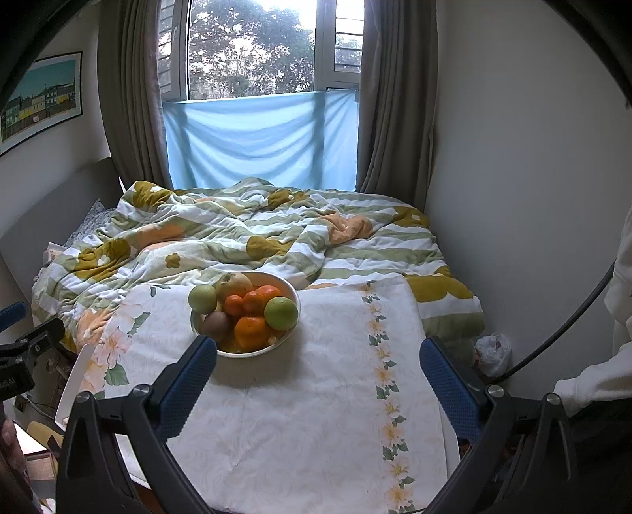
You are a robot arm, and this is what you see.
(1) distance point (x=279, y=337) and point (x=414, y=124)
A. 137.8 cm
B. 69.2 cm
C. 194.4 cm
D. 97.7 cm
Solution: A.
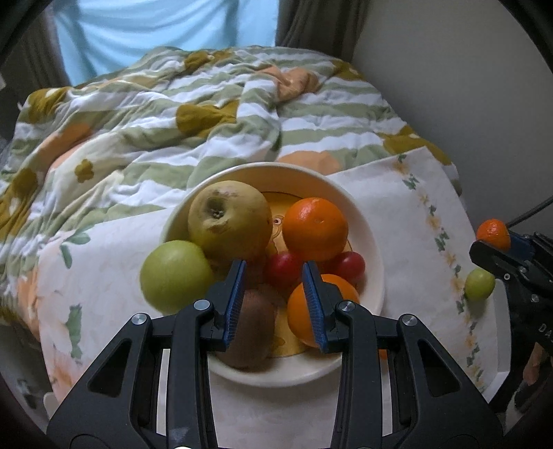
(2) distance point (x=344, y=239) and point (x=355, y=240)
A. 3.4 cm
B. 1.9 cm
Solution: A.
